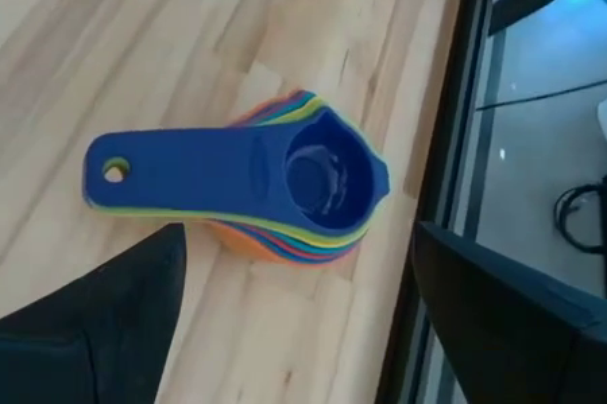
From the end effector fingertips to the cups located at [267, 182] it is 73 millimeters.
